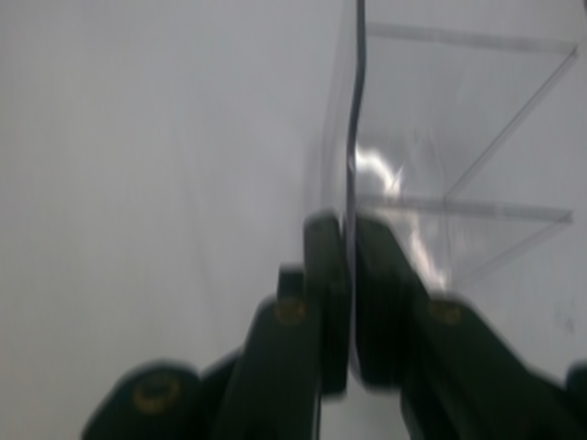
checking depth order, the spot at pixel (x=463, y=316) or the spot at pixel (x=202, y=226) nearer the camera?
the spot at pixel (x=463, y=316)
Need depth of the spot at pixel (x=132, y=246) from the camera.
approx. 7.2 inches
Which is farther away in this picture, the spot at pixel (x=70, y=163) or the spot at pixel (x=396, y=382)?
the spot at pixel (x=70, y=163)
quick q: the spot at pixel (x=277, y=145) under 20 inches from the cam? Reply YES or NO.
YES
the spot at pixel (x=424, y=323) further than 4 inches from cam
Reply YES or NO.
NO
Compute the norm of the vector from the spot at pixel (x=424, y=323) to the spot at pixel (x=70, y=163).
approx. 7.3 inches
